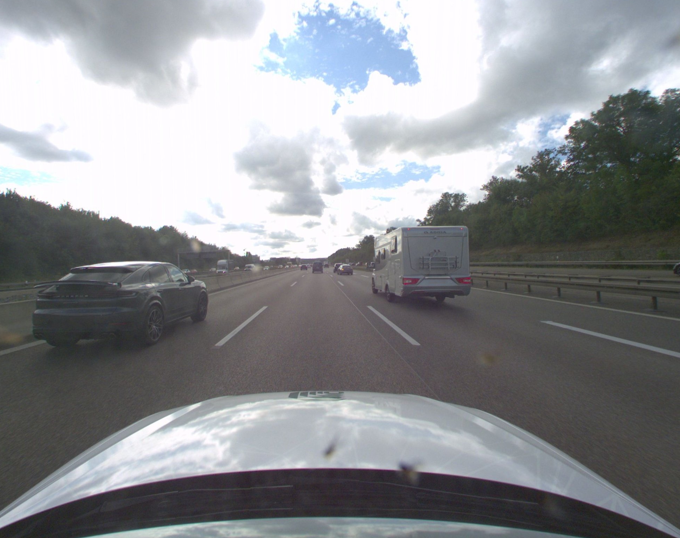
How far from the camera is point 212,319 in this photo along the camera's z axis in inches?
371

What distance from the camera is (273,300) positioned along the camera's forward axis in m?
14.2

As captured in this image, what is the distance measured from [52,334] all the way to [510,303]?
1306 centimetres

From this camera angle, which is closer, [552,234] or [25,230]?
[552,234]

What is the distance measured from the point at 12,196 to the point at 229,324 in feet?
258

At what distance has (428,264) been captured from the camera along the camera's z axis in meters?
10.6

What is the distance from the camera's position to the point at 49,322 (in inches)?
153

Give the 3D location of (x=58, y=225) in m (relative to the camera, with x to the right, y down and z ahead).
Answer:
(-57.82, -8.70, 64.25)

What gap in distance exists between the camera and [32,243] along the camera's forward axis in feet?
176

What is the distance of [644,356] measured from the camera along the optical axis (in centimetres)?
579

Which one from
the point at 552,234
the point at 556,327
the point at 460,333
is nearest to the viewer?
the point at 460,333

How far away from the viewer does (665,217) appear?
3161 cm

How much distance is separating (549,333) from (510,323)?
118 cm

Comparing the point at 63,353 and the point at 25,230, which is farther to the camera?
the point at 25,230

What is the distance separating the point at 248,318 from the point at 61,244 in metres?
75.2

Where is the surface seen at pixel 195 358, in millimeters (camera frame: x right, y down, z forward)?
(-2403, 1453, 5430)

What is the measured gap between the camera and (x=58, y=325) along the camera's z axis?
4.02 m

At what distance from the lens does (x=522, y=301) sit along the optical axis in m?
13.6

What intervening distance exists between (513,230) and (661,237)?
76.6 feet

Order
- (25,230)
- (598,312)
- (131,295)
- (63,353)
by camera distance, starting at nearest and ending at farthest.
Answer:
(63,353), (131,295), (598,312), (25,230)

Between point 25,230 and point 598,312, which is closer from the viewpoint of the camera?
point 598,312

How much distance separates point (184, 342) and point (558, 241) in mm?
48434

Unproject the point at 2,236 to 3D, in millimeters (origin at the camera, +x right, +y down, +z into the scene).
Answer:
(-55280, -5175, 50603)
